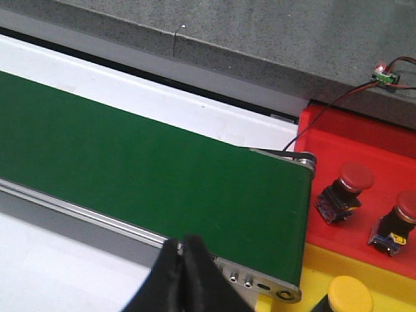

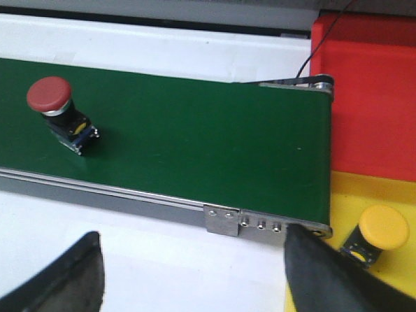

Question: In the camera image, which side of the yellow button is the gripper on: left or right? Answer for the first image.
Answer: left

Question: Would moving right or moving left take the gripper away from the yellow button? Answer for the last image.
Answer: left

